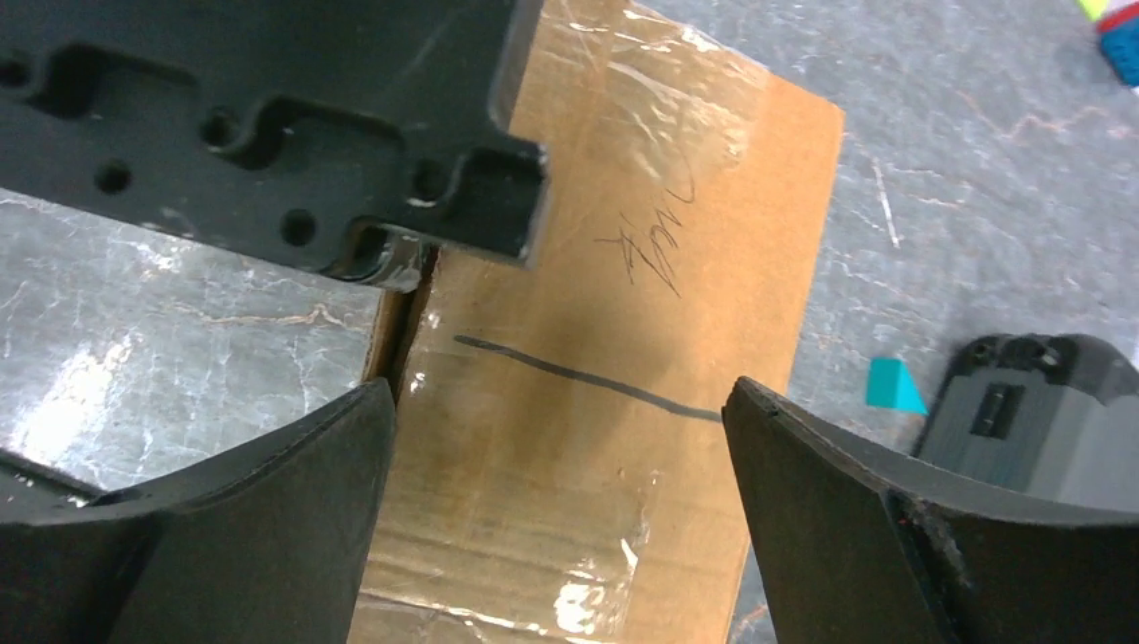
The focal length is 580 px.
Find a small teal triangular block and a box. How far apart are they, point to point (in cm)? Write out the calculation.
Small teal triangular block: pixel (891, 389), depth ≈ 41.1 cm
Box: pixel (563, 530), depth ≈ 15.9 cm
Gap in the image plane ≈ 23.2 cm
Depth gap = 41.1 - 15.9 = 25.2 cm
Straight-line distance = sqrt(gap in the image plane^2 + depth gap^2) = sqrt(23.2^2 + 25.2^2) = 34.3 cm
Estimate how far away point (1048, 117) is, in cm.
52.1
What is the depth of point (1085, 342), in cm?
38.9
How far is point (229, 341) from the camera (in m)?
0.265
